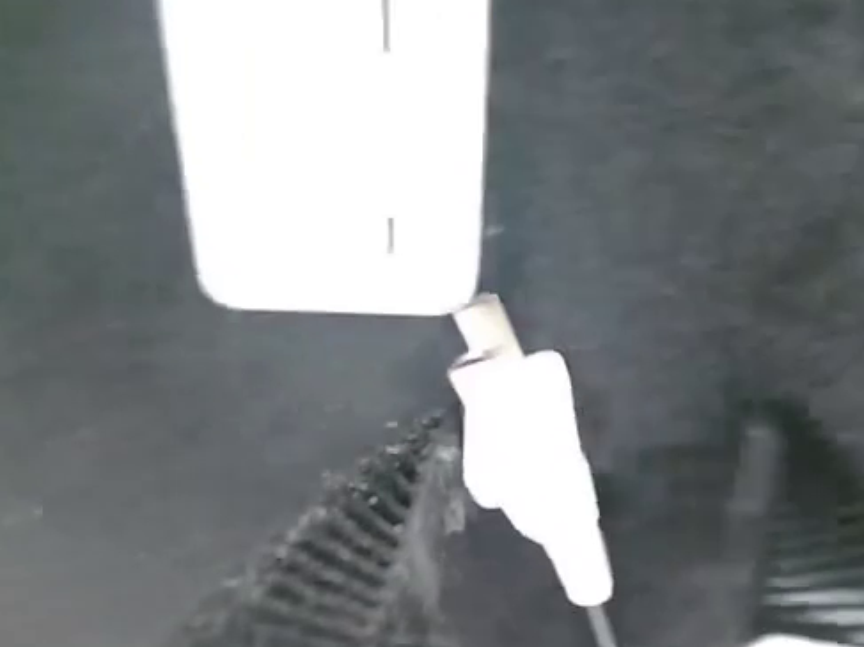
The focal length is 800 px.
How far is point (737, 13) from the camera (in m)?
0.095
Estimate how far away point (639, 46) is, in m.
0.097
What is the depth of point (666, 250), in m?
0.109
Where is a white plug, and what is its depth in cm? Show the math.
Pixel: (520, 447)
Endpoints: (464, 467), (581, 441)
Size in the image = √((581 − 464)² + (467 − 441)²) = 120 px
Actual size ≈ 1.8 cm
Distance = focal length × actual size ÷ size in the image = 800 × 1.8 ÷ 120 = 12.0 cm
